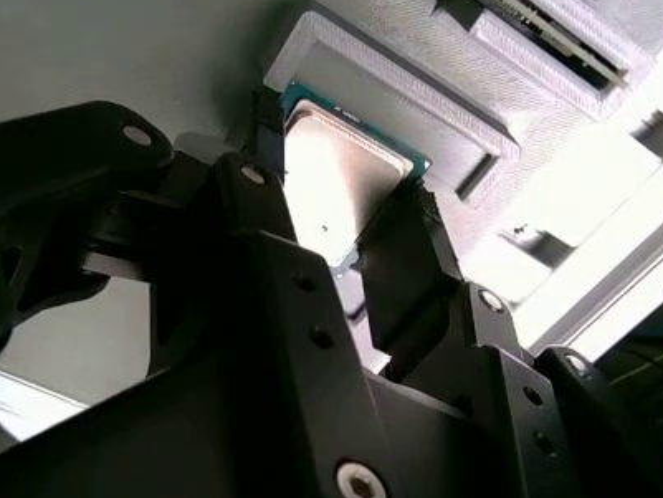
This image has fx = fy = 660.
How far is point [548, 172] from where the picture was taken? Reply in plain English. The depth is 17.6 cm.
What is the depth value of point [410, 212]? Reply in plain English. Approximately 15.4 cm.
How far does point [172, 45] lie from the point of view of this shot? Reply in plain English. Point [172, 45] sits about 14.5 cm away.
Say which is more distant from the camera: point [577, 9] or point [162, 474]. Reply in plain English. I'd go with point [577, 9].
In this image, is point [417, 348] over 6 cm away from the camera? yes
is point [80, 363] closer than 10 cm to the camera no
